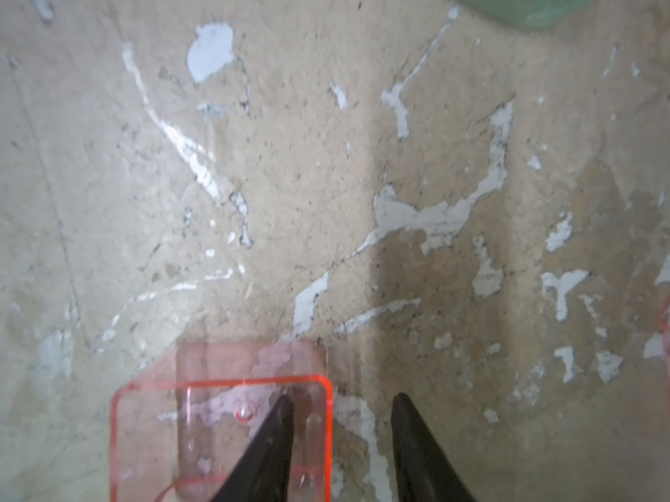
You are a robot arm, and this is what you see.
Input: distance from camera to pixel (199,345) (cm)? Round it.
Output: 9
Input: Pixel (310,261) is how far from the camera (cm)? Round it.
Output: 10
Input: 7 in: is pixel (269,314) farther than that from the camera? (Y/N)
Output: N.
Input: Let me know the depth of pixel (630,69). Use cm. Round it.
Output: 11
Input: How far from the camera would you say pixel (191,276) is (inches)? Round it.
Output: 4
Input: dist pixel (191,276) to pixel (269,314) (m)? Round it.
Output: 0.03
